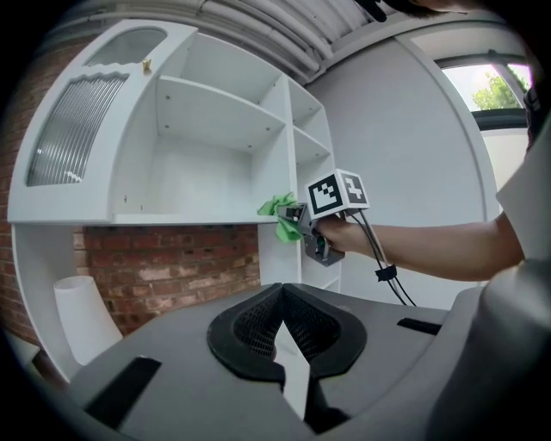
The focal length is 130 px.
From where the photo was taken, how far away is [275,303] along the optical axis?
0.09 m

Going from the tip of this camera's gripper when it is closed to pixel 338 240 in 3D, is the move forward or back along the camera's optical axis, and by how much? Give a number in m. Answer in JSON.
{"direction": "forward", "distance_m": 0.105}

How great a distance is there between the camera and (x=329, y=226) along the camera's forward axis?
8.78 inches

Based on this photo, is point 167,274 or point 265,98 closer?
point 167,274

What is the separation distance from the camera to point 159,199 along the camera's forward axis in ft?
1.10

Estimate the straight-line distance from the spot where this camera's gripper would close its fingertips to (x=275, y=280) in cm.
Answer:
38.0

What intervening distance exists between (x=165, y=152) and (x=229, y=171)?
252 mm

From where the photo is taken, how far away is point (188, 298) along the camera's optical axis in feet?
1.36

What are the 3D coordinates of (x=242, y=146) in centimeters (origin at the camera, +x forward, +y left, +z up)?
(49.2, 14.9, 30.4)

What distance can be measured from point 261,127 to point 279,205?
29.1 cm

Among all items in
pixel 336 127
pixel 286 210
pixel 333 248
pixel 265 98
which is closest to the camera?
pixel 333 248

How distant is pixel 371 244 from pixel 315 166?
54.6 cm

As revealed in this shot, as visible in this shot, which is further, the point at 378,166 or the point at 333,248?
the point at 378,166

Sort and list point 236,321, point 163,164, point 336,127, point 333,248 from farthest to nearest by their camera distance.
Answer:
1. point 336,127
2. point 163,164
3. point 333,248
4. point 236,321

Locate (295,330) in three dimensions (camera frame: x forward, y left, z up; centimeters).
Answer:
(8.3, -1.4, -8.6)

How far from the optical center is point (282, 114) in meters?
0.39

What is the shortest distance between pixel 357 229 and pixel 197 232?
52.4cm

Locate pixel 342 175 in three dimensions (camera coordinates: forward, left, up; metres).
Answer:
(0.183, -0.098, 0.068)

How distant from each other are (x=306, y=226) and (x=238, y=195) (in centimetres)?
37.9

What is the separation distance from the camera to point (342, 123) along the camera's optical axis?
831 mm

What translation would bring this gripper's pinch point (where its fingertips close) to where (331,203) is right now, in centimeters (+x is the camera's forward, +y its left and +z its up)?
(7.8, -7.2, 7.7)

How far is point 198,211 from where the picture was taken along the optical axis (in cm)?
42.0

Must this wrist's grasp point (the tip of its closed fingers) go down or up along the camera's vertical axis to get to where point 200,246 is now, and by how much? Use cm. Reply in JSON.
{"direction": "down", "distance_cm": 5.5}

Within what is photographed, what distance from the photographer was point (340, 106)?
2.663 ft

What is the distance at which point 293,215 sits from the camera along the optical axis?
0.890 feet

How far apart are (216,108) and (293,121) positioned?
22.62 inches

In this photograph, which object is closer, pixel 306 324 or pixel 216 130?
pixel 306 324
